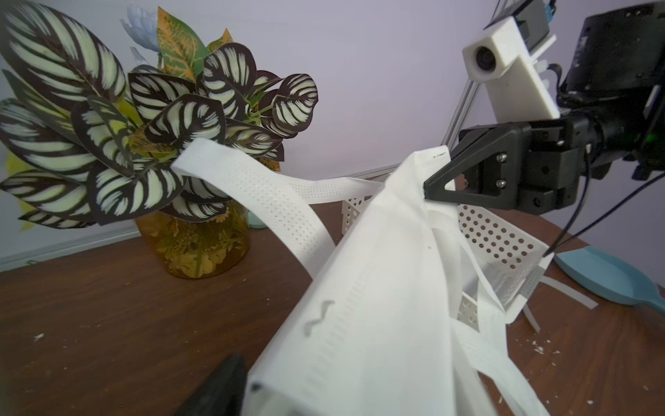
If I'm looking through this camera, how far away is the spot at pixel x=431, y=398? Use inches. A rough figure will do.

3

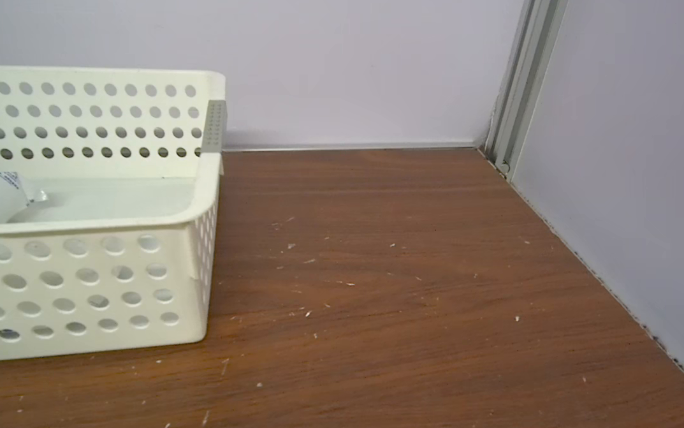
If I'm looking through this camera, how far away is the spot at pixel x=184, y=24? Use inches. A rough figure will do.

17

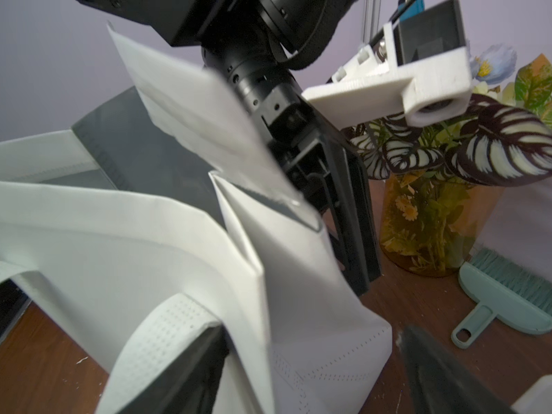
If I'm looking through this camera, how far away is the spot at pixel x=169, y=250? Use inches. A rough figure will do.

4

